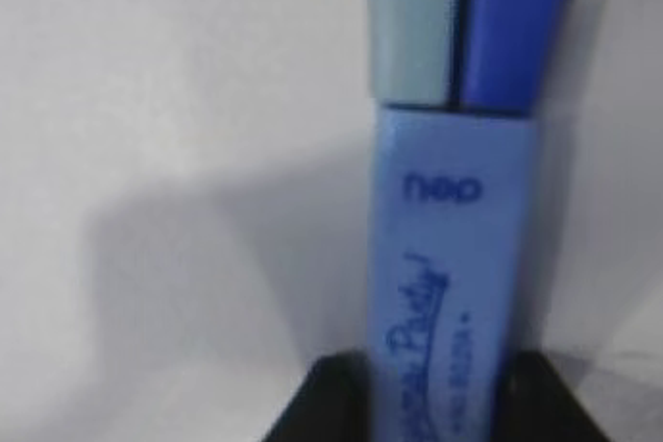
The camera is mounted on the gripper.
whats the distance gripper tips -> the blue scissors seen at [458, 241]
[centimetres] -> 2.6 centimetres
